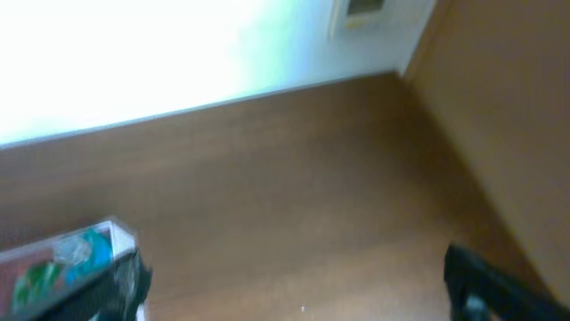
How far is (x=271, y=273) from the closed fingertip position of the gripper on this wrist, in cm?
44.8

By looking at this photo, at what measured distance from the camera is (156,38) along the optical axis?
531 mm

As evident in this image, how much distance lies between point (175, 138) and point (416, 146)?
54.9cm

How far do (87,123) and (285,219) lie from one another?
19.53 inches

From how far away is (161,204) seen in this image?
1.859 feet

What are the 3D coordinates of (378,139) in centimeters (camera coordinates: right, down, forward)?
(22.1, -4.7, 66.8)

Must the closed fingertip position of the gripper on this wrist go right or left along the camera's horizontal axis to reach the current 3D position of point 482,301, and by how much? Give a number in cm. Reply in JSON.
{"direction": "right", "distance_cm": 5.1}

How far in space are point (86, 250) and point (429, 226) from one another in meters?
0.58

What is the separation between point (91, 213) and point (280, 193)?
1.210ft

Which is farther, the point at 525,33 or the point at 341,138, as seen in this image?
the point at 341,138

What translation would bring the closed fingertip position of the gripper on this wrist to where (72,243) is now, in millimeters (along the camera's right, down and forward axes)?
(-259, 69, 258)

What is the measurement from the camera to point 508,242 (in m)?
0.56

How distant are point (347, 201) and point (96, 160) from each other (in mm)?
536

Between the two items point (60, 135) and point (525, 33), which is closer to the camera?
point (525, 33)

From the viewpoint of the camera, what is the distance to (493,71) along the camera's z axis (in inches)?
21.57

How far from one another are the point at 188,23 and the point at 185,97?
0.19 m

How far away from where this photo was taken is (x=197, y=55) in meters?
0.59

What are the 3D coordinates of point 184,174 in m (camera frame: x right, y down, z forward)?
(-0.204, 0.031, 0.602)

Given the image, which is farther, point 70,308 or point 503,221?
point 503,221

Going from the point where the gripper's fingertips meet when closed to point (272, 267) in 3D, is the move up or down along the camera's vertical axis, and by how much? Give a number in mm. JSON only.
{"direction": "down", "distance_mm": 157}

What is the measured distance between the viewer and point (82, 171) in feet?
1.96

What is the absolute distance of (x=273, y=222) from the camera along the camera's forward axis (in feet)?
1.83

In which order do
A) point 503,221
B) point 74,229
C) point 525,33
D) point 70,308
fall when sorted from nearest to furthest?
point 70,308
point 525,33
point 74,229
point 503,221

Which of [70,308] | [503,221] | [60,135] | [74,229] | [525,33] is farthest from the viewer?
[60,135]

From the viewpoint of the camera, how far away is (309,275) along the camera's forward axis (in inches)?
20.16

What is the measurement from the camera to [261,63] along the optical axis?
65.3 centimetres

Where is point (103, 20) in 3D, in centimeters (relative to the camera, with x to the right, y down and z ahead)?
(-29.7, -23.2, 47.6)
